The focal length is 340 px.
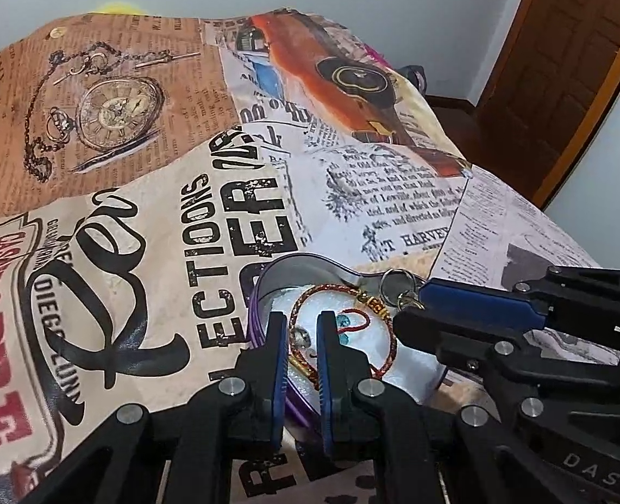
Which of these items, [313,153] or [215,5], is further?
[215,5]

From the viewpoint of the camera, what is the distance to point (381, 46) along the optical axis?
1.430 m

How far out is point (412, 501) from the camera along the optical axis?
45mm

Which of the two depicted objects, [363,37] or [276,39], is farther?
[363,37]

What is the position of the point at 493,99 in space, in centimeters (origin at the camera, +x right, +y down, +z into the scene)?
(116.8, -95.4, 173.0)

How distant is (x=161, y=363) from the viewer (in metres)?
0.142

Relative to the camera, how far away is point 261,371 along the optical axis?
0.089 meters

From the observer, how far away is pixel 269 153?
284 millimetres

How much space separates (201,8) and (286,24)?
70.8 cm

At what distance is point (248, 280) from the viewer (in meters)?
0.186

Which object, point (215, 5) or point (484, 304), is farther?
point (215, 5)

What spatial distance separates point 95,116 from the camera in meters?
0.353

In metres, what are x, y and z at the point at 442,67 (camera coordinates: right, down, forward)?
(0.793, -1.091, 1.662)

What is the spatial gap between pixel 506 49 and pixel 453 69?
1.271 feet

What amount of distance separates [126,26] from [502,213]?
0.658 m

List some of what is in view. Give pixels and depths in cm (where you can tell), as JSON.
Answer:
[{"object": "wooden door", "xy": [571, 30]}, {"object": "heart-shaped purple tin", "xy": [269, 271], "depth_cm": 15.6}, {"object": "red-and-gold bangle", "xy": [388, 331]}]

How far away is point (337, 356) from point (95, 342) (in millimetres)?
144

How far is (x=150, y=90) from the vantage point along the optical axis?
0.384 metres
